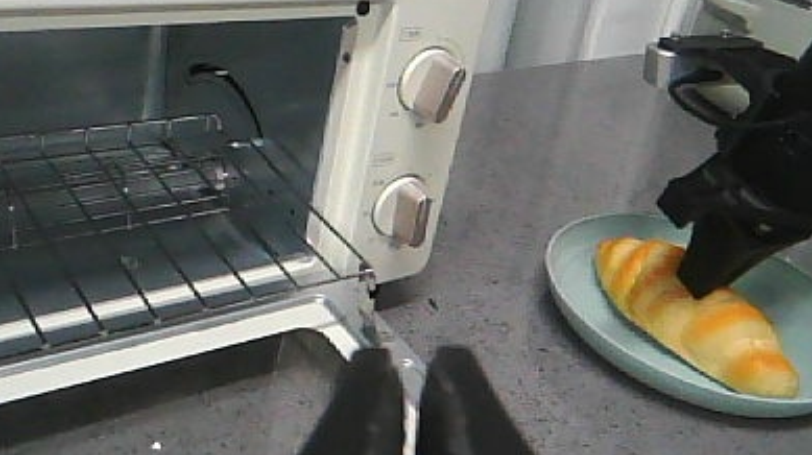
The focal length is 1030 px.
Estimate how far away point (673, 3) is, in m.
1.128
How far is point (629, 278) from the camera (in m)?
0.635
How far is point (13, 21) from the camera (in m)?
0.384
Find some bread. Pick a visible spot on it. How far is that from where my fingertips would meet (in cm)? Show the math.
Where the fingertips would meet: at (412, 422), depth ≈ 11.6 cm
Bread: at (719, 332), depth ≈ 59.1 cm
Forward = object depth - fingertip depth = 59.1 - 11.6 = 47.5 cm
Right of the fingertips ≈ 17.4 cm
Down from the fingertips ≈ 8.3 cm
Total distance = √(forward² + right² + down²) = √(47.5² + 17.4² + 8.3²) = 51.3 cm
